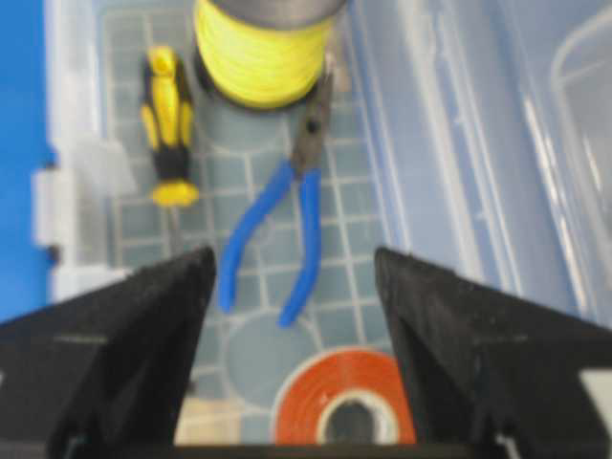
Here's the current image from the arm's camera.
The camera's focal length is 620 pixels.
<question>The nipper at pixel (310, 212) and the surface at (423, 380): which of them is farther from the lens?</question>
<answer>nipper at pixel (310, 212)</answer>
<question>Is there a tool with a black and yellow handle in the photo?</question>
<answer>Yes, a tool with a black and yellow handle is lying towards the upper left.</answer>
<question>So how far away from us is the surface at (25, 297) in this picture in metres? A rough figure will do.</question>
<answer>0.32</answer>
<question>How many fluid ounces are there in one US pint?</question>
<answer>16 fluid ounces</answer>
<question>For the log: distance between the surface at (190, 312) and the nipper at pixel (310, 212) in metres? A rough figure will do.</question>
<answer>0.22</answer>
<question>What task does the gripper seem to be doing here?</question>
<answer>It seems to be reaching into a clear plastic bin to pick up or sort the things inside.</answer>
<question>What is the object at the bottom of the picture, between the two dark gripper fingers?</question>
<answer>It is a red-orange roll that looks like tape.</answer>
